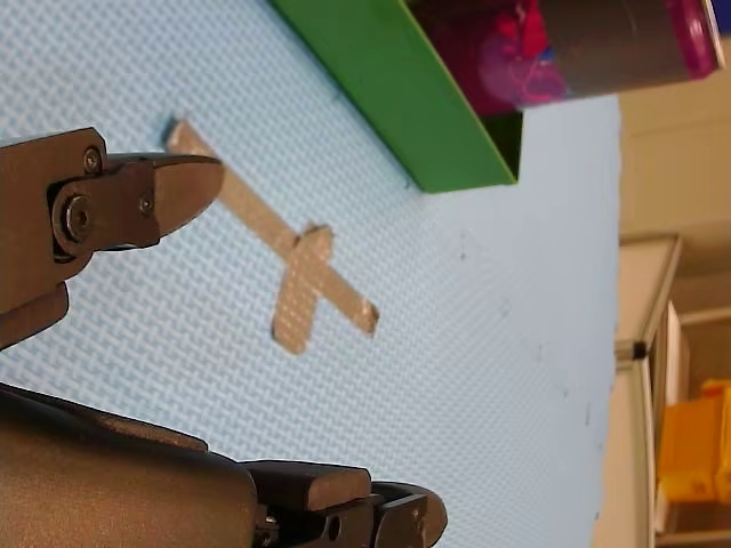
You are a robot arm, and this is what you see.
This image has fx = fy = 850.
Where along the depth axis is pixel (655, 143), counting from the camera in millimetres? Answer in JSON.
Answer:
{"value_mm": 2063}
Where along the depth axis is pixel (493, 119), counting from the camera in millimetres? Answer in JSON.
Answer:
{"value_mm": 450}
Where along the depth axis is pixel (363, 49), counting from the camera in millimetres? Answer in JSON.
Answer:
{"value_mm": 365}
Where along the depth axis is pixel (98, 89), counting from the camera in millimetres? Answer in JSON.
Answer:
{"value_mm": 273}
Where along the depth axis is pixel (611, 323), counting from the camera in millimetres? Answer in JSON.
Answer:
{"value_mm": 719}
